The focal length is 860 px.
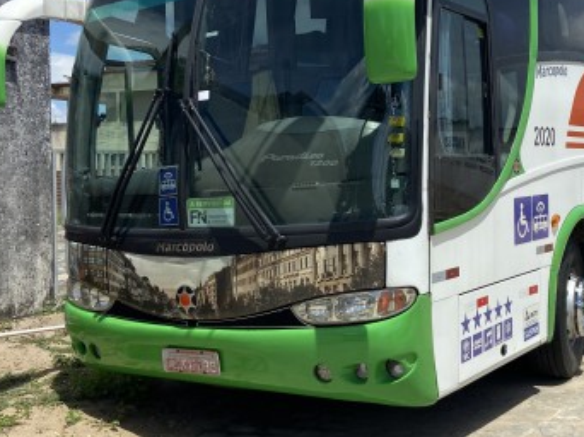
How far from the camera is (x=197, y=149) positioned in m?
4.83

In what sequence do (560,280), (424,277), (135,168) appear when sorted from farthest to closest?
1. (560,280)
2. (135,168)
3. (424,277)

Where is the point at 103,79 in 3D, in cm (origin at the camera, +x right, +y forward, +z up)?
(-117, 554, 87)

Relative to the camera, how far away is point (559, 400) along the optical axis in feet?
19.3

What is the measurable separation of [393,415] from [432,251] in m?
1.64

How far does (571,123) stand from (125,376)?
3833 millimetres

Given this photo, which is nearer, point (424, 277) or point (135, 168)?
point (424, 277)

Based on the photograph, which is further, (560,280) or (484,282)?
(560,280)

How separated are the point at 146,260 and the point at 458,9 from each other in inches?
90.3

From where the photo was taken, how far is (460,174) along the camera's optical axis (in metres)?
4.72

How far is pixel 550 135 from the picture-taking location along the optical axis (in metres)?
5.93

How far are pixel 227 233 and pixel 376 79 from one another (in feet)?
4.40

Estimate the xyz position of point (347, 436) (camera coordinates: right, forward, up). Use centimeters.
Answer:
(34, 529, -132)

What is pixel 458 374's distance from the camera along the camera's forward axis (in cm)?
468

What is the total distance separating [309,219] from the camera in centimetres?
447

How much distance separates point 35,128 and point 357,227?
19.1ft

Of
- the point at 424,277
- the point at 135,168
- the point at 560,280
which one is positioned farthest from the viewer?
the point at 560,280

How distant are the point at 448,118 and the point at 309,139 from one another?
0.79 metres

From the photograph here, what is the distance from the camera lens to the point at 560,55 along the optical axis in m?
6.17

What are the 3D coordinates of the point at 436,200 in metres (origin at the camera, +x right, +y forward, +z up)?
(0.75, 4.46, 0.09)

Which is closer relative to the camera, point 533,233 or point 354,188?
point 354,188

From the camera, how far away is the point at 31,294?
9369 mm

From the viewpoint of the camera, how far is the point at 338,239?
439 centimetres
